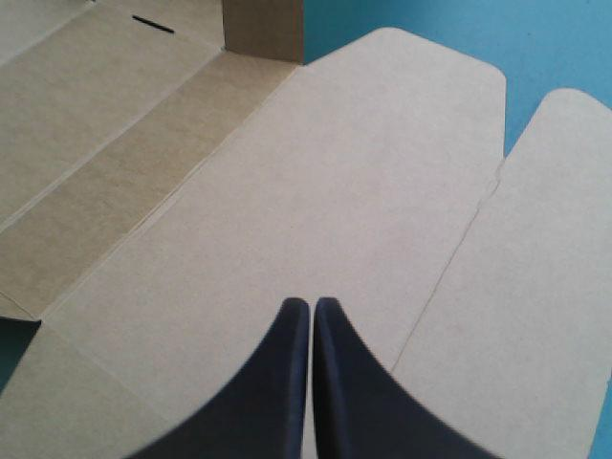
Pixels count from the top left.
1. What's the depth to pixel [507, 153]?
~358 mm.
2. Which is at less depth: pixel [264, 380] or pixel [144, 78]?
Pixel [264, 380].
3. Pixel [417, 363] and pixel [494, 161]: which one is nearer to the camera?
Pixel [417, 363].
